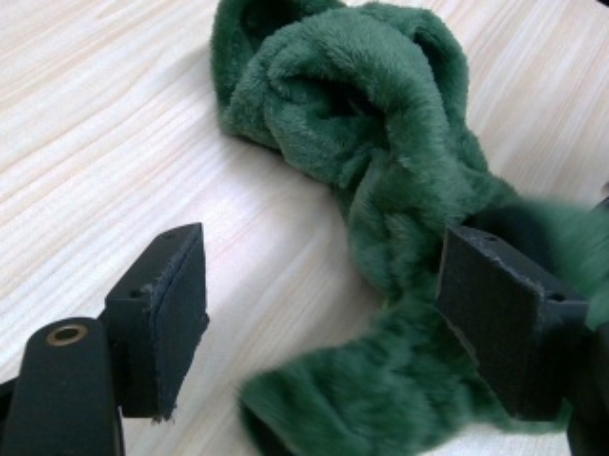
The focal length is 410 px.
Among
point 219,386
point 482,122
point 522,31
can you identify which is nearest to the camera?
point 219,386

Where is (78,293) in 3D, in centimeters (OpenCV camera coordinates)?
(-10.2, 3.0, 18.1)

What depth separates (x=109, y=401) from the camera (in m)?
0.05

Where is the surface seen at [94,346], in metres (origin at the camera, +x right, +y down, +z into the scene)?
(-0.032, 0.018, 0.062)

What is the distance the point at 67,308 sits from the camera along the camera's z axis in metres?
0.18

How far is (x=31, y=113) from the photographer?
217 mm

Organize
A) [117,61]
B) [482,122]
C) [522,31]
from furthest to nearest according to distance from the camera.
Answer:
[522,31] > [482,122] > [117,61]

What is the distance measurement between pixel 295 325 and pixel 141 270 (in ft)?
0.41

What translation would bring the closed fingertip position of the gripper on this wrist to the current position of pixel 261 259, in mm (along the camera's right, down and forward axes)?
(-26, 8, 91)

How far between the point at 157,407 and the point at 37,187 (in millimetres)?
174

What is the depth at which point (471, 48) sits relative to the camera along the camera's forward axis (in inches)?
12.09

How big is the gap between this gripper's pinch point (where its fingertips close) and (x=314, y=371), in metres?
0.06

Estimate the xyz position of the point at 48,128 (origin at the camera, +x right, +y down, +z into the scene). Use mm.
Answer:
(-137, -54, 214)

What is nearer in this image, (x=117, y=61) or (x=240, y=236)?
(x=240, y=236)

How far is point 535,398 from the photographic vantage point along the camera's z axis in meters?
0.07

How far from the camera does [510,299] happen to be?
77 mm

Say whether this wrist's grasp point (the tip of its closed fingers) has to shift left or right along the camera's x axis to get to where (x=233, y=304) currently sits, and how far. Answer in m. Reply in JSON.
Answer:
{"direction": "left", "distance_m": 0.038}

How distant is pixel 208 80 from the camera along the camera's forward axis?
0.25 m

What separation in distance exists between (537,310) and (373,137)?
144mm

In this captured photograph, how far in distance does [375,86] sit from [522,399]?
13.5 centimetres

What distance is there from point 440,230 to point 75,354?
13.7cm

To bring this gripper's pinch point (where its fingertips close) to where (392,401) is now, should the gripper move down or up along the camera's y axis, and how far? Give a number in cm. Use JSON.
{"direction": "down", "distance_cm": 5.2}

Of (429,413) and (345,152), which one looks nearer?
(429,413)

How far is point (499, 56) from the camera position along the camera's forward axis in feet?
1.01

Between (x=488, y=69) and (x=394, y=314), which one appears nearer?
(x=394, y=314)

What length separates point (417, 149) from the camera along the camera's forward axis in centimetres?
16.4

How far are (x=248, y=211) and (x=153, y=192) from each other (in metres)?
0.05
